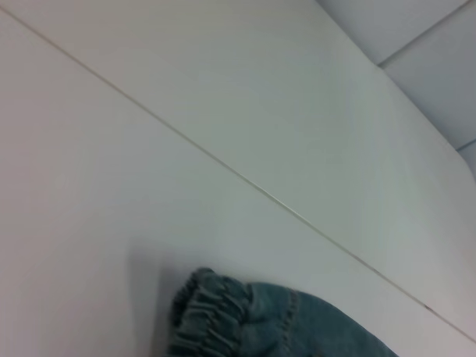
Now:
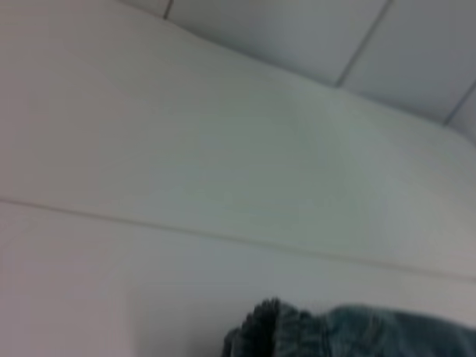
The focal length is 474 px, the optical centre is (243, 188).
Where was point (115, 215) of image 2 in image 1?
[121, 74]
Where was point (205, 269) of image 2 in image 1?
[190, 165]
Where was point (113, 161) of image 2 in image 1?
[138, 21]
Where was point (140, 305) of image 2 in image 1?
[116, 170]
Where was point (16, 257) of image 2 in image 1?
[9, 69]
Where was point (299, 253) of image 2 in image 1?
[282, 190]
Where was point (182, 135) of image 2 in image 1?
[214, 28]
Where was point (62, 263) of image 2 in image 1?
[54, 96]
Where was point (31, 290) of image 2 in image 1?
[14, 108]
